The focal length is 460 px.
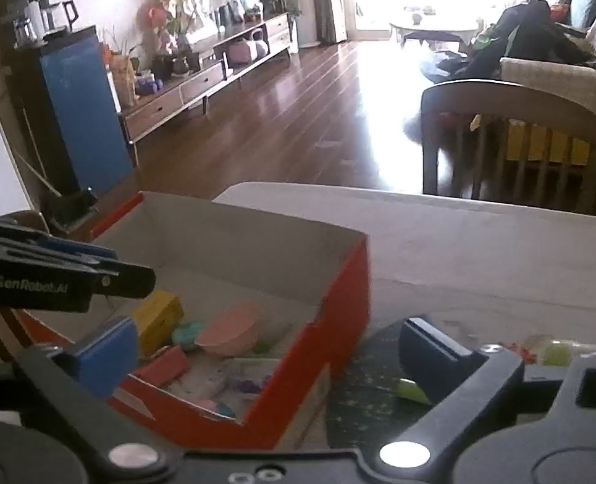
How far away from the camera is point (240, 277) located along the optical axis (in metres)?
0.519

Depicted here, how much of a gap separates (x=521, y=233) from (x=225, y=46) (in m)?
3.541

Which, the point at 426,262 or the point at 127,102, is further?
the point at 127,102

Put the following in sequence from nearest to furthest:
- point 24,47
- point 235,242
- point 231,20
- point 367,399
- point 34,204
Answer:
1. point 367,399
2. point 235,242
3. point 24,47
4. point 34,204
5. point 231,20

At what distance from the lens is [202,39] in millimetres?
3304

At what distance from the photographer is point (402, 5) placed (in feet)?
14.064

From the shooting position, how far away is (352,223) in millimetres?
610

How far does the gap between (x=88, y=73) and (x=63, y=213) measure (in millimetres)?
735

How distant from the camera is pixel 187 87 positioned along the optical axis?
2.913 metres

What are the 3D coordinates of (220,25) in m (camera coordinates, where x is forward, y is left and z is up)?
(3.565, 0.642, 1.840)

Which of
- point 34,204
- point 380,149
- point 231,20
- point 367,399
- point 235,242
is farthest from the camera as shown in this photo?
point 231,20

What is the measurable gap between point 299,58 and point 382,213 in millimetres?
4088

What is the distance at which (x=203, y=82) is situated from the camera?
308.1 cm

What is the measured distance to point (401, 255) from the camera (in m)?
0.545

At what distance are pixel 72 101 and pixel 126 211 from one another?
190.9 cm

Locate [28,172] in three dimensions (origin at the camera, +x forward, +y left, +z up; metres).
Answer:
(2.090, 1.406, 0.350)

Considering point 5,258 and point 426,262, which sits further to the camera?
point 426,262

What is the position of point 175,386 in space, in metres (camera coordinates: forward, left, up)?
(0.417, 0.116, -0.140)

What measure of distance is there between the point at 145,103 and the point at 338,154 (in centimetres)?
119.3

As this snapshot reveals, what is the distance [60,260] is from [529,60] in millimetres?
1963

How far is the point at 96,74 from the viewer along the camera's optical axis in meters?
2.137

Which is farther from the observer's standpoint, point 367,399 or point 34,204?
point 34,204

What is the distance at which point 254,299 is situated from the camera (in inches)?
19.95
